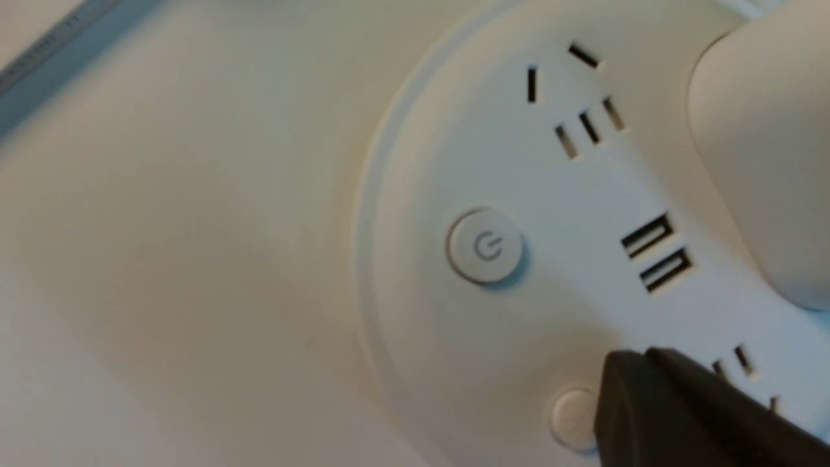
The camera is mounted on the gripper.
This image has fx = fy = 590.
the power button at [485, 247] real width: 1.5 cm
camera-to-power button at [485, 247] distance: 11.6 cm
